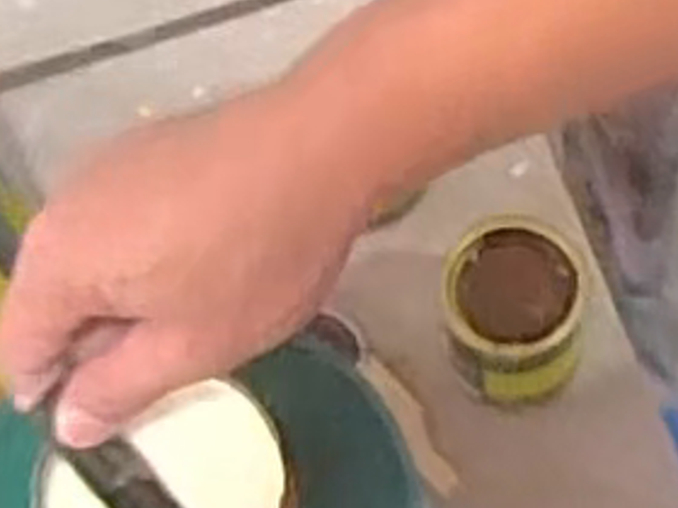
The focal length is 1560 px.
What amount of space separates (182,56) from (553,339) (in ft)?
0.975

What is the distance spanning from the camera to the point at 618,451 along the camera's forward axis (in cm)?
77.0

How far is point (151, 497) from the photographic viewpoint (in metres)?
0.534

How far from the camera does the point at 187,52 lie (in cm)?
90.0

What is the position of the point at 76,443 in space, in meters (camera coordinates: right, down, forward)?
(-0.084, 0.061, 0.509)

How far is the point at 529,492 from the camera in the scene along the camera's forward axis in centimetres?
76.2

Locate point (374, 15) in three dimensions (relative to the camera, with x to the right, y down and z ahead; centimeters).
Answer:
(1.0, -6.5, 42.5)

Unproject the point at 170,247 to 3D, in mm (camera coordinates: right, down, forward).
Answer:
(-47, -2, 445)

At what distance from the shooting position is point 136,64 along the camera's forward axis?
2.957 ft

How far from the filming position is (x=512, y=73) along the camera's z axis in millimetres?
417

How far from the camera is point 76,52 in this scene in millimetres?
907

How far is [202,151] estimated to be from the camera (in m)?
0.447

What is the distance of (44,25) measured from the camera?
0.909 meters
